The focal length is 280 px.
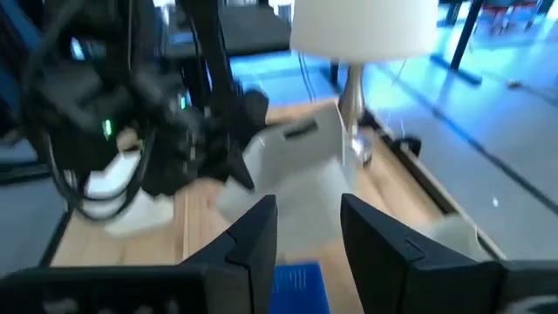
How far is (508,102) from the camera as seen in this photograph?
2694 millimetres

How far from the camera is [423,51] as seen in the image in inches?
17.80

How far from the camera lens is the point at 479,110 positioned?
2614mm

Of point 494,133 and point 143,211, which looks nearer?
point 143,211

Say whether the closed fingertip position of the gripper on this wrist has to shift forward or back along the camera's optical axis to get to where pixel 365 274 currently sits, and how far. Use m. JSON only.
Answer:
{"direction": "back", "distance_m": 0.028}

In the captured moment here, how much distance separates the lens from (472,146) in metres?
2.215

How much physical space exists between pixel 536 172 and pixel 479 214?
681mm

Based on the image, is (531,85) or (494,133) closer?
(494,133)

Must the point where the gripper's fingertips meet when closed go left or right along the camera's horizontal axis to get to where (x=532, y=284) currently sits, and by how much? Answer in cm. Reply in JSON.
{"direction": "right", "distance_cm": 2.0}

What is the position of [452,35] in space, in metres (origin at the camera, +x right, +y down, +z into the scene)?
(2.403, -1.740, 3.972)

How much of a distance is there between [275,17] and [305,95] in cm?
168.3

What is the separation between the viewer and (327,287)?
0.456m

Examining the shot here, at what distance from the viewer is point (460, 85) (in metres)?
3.024

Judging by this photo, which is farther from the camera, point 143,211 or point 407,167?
point 407,167

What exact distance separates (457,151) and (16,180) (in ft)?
8.157

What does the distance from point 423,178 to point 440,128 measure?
2101 mm

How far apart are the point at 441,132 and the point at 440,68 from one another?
146.2 centimetres

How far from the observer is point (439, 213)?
0.559 m

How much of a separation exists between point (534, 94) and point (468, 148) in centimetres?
132.3

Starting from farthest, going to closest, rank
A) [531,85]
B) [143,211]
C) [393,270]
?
[531,85] → [143,211] → [393,270]

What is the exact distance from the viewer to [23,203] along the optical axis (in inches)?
24.59

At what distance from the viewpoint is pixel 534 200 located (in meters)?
1.754

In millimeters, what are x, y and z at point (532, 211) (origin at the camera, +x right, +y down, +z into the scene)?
(1500, 322, 1688)

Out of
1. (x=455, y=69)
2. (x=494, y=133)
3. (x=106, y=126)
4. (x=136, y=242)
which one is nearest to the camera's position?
(x=106, y=126)

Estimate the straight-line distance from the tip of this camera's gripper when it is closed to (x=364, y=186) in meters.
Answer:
0.547

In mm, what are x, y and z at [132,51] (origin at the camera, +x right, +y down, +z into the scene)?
(-132, -94, 246)

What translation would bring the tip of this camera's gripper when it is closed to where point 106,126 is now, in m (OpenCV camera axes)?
(-0.153, -0.044, 0.116)
